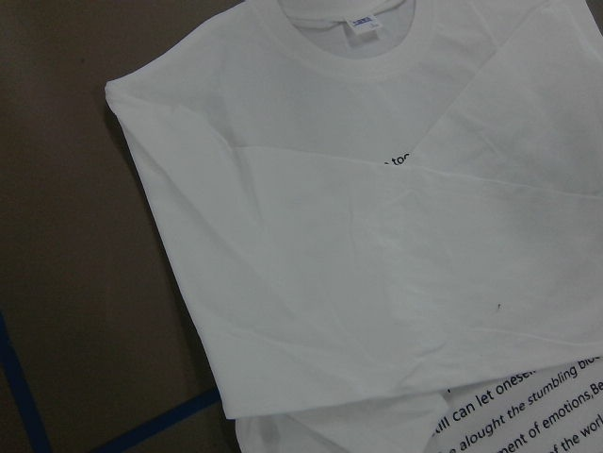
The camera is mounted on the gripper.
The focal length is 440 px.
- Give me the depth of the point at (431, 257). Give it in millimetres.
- 367 mm
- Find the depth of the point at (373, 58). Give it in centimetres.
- 41.2 cm
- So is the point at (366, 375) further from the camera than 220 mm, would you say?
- yes
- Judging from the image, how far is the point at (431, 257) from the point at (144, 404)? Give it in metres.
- 0.246 m
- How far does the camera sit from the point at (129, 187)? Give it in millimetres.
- 334 mm
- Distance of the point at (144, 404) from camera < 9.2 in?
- no
